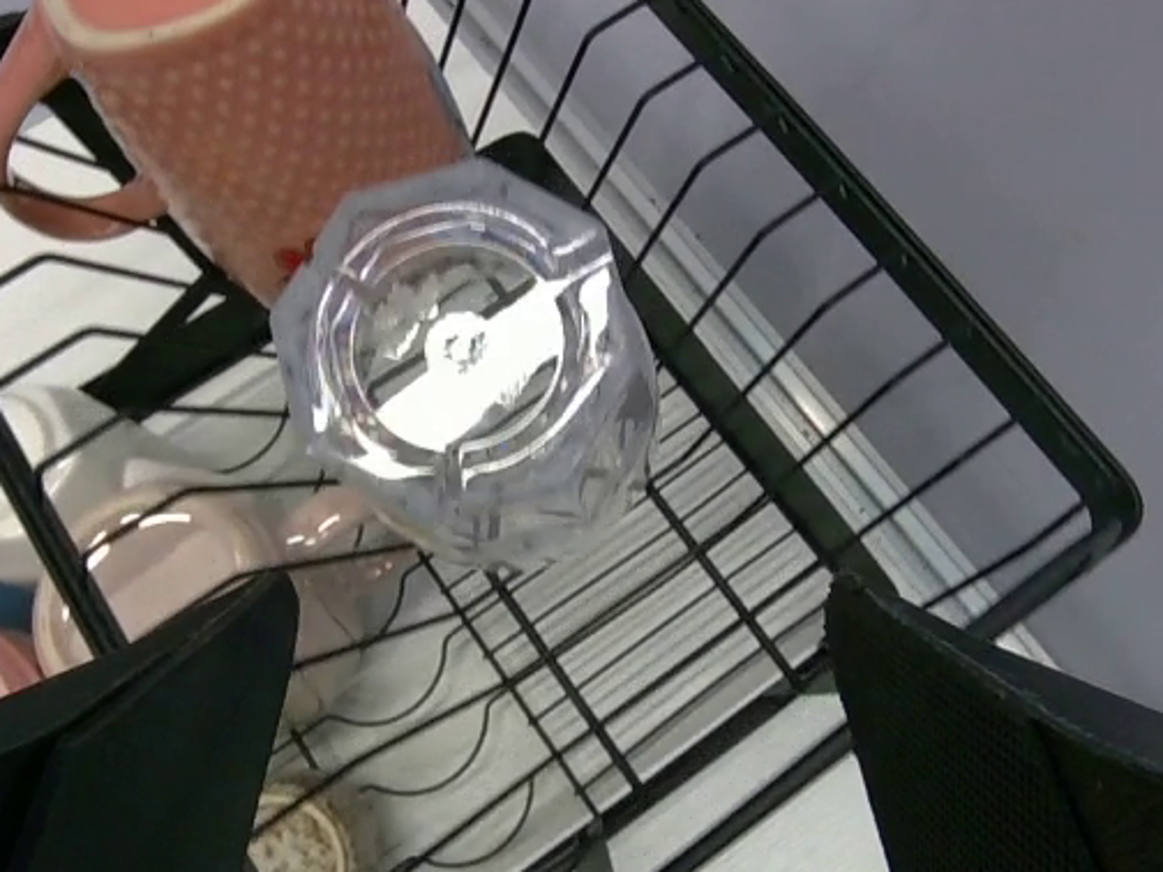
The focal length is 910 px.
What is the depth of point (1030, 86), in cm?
28.2
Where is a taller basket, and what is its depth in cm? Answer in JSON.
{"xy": [527, 725], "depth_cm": 40.3}
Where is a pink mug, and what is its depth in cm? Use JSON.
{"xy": [254, 68], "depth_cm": 17.6}
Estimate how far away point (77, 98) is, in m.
0.259
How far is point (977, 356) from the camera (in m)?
0.218
